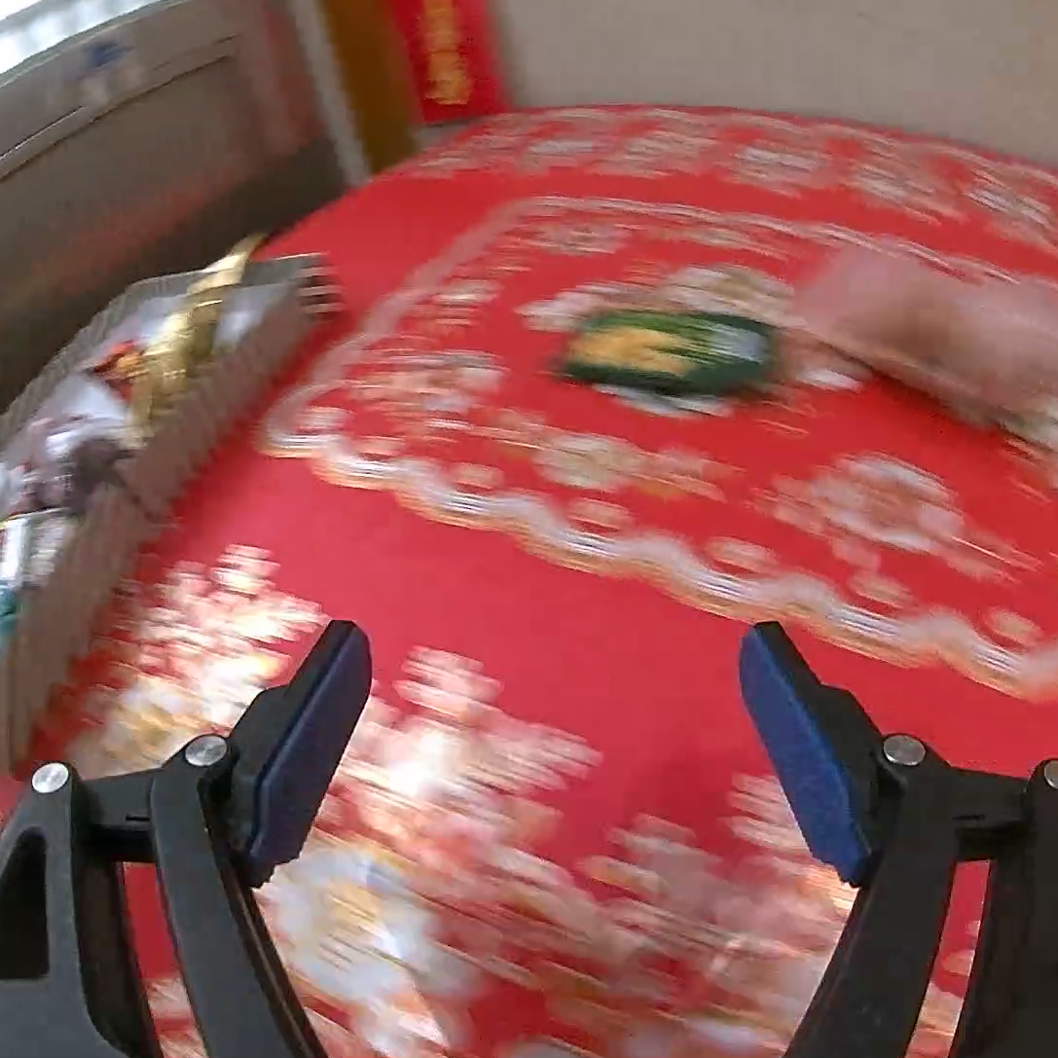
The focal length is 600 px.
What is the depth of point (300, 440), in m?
0.262
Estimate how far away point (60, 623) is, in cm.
18.3
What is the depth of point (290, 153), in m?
0.661
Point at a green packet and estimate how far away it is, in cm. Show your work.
Location: (671, 352)
Endpoints: (566, 348), (774, 357)
Size in the image = sqrt((774 - 566)**2 + (357 - 348)**2) = 208 px
Real size ~ 9.1 cm
Depth = focal length * real size / size in the image = 600 * 9.1 / 208 = 26.2 cm
